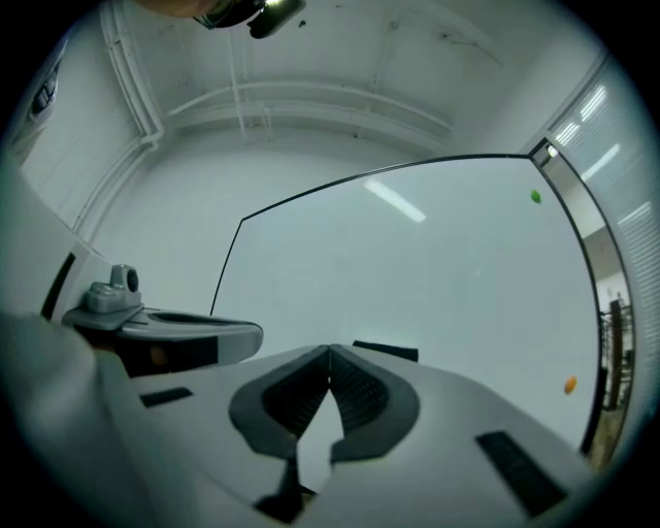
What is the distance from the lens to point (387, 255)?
12.22 inches

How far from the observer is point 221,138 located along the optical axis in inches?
51.47

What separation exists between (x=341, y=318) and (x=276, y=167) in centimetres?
145.8

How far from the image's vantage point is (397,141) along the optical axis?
159.7 cm

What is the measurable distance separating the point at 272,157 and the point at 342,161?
0.69m

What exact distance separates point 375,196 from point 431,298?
0.28 metres

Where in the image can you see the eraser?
(387, 351)

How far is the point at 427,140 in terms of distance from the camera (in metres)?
1.38

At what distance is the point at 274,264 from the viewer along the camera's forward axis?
1.501ft

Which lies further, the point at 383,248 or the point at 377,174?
the point at 377,174

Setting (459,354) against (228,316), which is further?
(228,316)

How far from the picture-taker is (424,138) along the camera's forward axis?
1367 millimetres

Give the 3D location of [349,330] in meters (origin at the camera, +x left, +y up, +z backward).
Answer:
(-0.034, -0.128, -0.286)

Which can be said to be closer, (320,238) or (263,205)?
(320,238)

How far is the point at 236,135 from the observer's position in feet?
4.43

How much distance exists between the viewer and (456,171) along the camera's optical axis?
0.981 ft

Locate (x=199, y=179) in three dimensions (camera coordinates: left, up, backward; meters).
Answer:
(1.218, 0.780, -1.080)

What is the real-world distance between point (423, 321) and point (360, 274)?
15.0 centimetres
